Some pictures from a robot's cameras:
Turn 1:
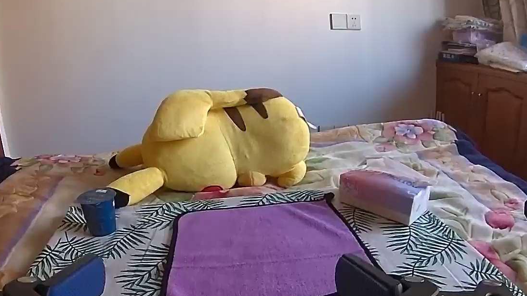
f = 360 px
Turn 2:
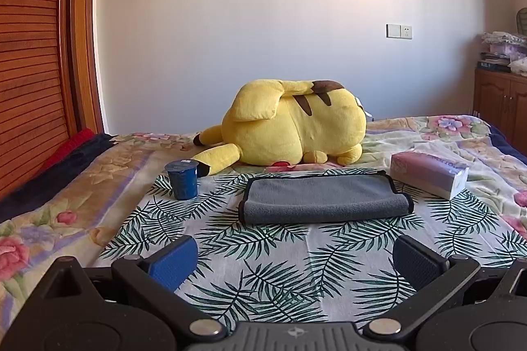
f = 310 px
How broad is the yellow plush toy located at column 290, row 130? Something like 221 millimeters.
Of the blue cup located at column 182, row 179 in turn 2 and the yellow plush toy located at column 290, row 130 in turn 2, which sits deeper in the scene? The yellow plush toy is more distant.
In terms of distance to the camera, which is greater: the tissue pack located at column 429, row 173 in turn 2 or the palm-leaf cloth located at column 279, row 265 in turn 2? The tissue pack lies farther out.
